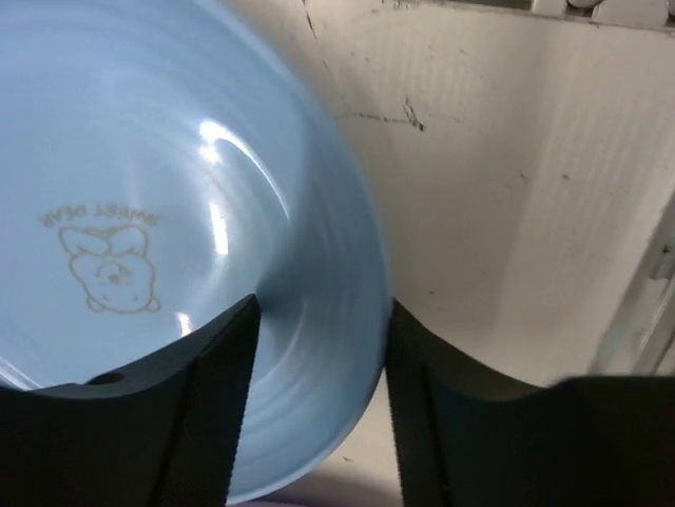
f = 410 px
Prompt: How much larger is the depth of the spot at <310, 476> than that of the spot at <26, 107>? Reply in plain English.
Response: Just about 68 mm.

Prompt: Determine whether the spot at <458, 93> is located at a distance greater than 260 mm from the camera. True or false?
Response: False

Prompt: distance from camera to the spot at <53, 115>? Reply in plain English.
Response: 124 mm, roughly.

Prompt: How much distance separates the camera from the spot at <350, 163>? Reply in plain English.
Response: The spot at <350, 163> sits about 126 mm away.

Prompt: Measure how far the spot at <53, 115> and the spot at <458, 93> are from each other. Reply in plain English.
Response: About 122 mm apart.

